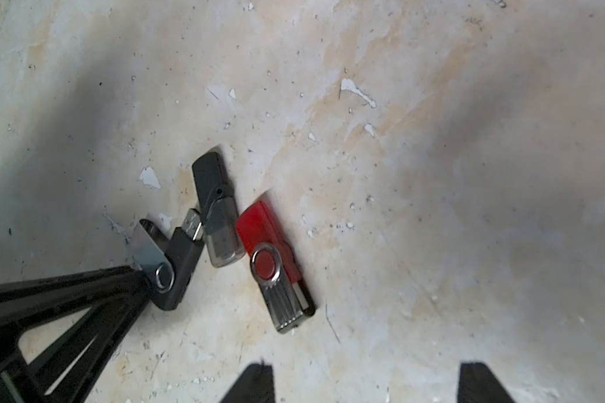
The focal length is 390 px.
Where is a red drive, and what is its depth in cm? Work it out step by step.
Position in the image: (275, 271)
Opposite edges: (248, 208), (298, 323)
Size in pixels = √((298 − 248)² + (323 − 208)²) = 125 px
Real size ≈ 5.5 cm
Depth = focal length × real size ÷ size in pixels = 390 × 5.5 ÷ 125 = 17.2 cm
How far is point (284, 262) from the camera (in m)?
0.17
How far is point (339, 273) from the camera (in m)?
0.17
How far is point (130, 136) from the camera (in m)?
0.25
